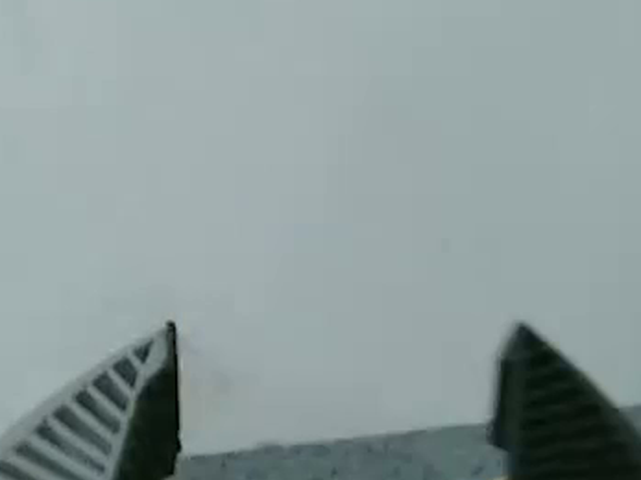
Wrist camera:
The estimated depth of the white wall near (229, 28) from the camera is 15.3 inches.
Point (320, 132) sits 16.9 inches from the camera.
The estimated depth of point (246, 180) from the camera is 16.9 inches.
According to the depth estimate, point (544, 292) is 20.6 inches from the camera.
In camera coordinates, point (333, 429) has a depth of 20.6 inches.
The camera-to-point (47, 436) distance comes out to 3.7 inches.
